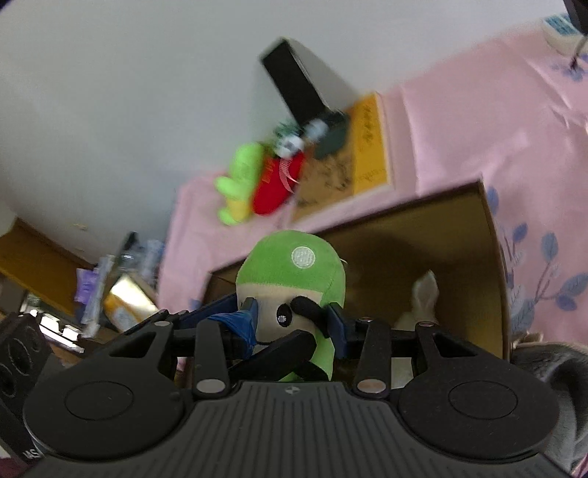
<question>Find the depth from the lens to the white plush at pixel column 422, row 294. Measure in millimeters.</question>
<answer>212 millimeters.</answer>
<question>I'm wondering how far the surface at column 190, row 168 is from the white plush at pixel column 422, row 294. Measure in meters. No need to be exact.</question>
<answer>0.69 meters.</answer>
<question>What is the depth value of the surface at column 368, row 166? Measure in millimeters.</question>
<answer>366 millimeters.</answer>
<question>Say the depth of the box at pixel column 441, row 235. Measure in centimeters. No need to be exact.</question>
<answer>18 centimeters.</answer>
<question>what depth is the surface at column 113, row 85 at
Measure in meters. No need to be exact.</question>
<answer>0.47 meters.</answer>
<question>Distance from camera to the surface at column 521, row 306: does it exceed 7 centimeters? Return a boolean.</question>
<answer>True</answer>
